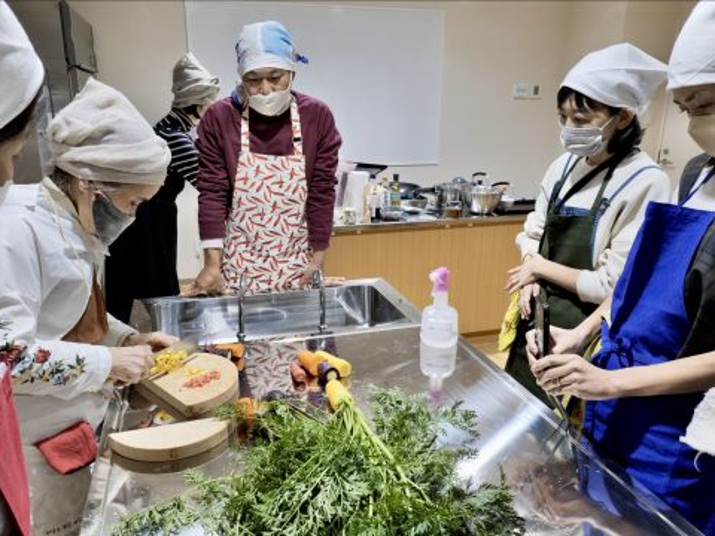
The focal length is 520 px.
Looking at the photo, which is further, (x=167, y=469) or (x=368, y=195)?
(x=368, y=195)

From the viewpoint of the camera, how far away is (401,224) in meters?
3.18

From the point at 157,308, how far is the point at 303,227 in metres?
0.62

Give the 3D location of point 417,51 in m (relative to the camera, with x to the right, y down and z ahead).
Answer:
(0.52, -1.87, 4.49)

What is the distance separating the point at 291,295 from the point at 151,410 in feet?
2.24

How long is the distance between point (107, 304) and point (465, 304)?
2213 mm

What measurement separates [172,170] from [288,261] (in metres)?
0.64

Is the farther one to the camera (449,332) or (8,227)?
(449,332)

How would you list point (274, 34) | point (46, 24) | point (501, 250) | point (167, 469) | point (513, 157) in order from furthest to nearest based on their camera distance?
1. point (513, 157)
2. point (501, 250)
3. point (46, 24)
4. point (274, 34)
5. point (167, 469)

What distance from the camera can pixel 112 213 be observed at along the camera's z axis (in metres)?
1.16

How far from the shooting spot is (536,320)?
3.80 feet

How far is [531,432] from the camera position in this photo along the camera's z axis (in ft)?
3.40

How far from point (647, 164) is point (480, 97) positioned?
359cm

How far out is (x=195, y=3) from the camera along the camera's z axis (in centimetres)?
390

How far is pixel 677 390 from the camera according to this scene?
0.93 meters

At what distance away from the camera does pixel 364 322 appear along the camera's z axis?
1.73 metres

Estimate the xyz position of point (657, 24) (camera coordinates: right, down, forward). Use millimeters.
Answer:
(2392, -1945, 4235)

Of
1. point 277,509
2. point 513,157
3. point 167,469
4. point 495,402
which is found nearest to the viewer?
point 277,509

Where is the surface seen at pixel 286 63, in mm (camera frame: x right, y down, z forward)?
(-237, -682, 1721)

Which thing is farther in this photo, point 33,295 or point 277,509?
point 33,295

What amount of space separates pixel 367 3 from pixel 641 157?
11.3ft

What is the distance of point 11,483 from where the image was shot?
664 millimetres

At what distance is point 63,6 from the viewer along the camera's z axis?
272 cm
